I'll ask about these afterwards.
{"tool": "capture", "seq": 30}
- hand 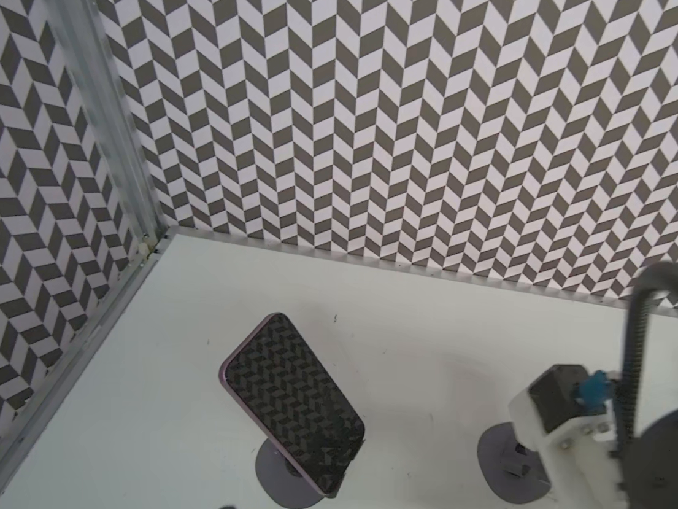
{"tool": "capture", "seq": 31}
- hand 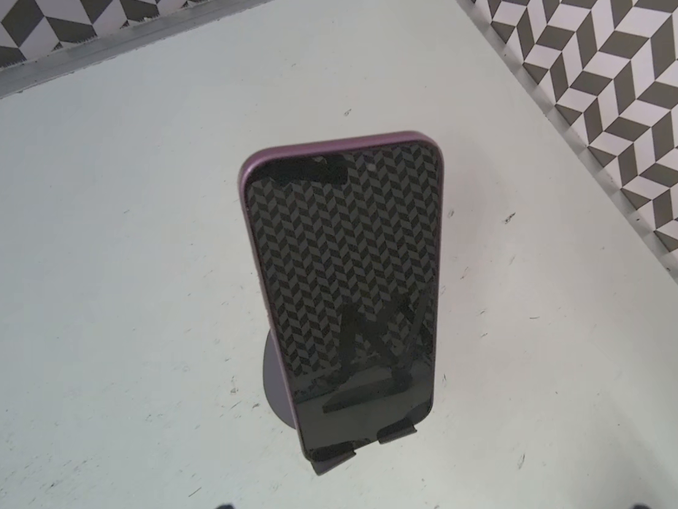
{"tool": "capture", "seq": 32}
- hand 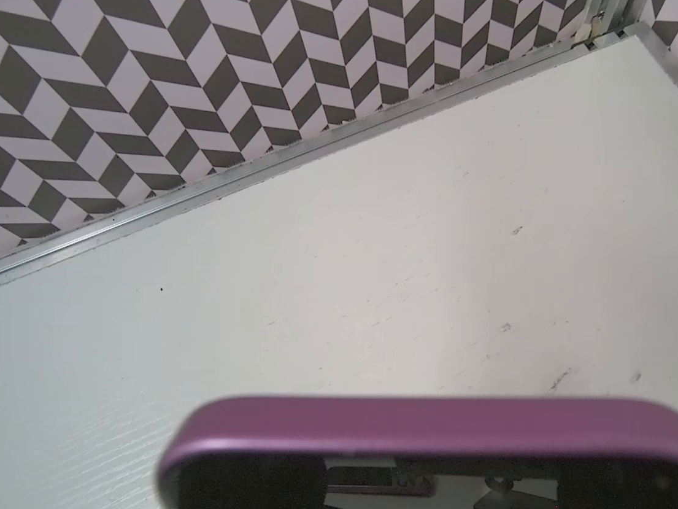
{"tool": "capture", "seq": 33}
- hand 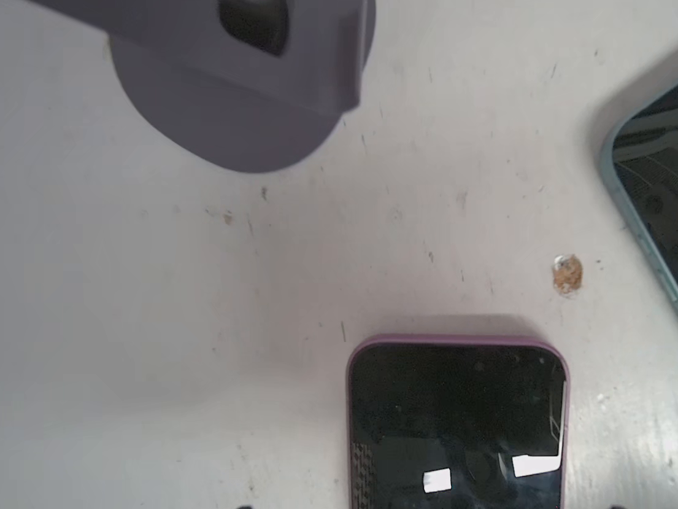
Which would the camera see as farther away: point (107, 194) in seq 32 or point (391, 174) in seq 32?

point (107, 194) in seq 32

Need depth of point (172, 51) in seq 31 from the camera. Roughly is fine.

It's about 0.34 m away.

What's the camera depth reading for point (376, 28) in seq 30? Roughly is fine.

0.46 m, roughly.

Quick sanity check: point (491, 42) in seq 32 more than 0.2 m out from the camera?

yes

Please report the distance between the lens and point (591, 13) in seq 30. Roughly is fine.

Roughly 0.40 m.

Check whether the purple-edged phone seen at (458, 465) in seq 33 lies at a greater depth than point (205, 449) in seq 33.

no

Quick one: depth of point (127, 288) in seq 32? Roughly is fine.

Looks like 0.29 m.

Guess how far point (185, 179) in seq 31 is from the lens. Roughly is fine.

0.31 m or so.

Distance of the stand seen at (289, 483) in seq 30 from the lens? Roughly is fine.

The camera is 0.40 m from the stand seen at (289, 483) in seq 30.

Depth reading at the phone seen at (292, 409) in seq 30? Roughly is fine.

I'd estimate 0.34 m.

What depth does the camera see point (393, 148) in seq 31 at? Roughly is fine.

I'd estimate 0.14 m.

